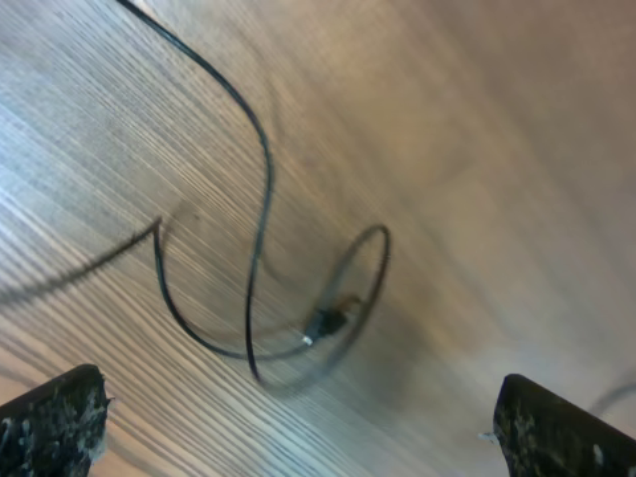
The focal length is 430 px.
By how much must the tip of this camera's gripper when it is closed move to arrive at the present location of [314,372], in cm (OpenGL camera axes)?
(0.1, -6.9, -23.5)

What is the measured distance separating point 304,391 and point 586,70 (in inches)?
11.59

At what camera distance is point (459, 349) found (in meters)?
0.345

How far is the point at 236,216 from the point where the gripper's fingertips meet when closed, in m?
0.187

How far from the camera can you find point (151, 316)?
0.288 metres

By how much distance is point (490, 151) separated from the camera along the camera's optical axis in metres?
0.281

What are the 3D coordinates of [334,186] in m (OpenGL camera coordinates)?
(0.010, 0.033, -0.273)

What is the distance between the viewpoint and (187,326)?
11.61 inches

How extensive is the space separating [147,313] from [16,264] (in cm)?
8.4

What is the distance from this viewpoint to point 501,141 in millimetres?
280

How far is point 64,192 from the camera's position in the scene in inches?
9.69

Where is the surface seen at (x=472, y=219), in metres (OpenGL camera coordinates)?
(0.106, 0.013, -0.299)

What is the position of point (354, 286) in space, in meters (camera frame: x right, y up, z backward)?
(0.026, -0.034, -0.305)

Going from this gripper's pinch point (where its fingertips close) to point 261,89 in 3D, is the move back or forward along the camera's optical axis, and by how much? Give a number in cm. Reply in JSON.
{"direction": "forward", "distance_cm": 14.7}

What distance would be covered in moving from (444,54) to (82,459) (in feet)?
0.840

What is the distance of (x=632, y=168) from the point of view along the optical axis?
30.5 cm

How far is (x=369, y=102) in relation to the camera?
25.6cm

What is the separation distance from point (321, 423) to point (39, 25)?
0.328m

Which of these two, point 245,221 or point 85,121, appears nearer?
point 85,121

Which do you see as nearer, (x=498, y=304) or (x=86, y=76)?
(x=86, y=76)

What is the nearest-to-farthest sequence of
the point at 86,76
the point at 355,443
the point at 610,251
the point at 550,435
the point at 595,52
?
the point at 550,435 → the point at 86,76 → the point at 595,52 → the point at 610,251 → the point at 355,443

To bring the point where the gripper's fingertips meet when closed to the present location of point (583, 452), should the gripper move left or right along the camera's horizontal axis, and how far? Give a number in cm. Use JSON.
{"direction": "right", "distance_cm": 4.5}

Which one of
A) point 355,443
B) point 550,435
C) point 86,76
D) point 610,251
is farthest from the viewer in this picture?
point 355,443

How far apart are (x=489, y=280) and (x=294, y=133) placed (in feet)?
0.599

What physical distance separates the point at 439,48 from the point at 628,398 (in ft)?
1.229

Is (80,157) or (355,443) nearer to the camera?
(80,157)

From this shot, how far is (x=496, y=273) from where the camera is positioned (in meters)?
0.322
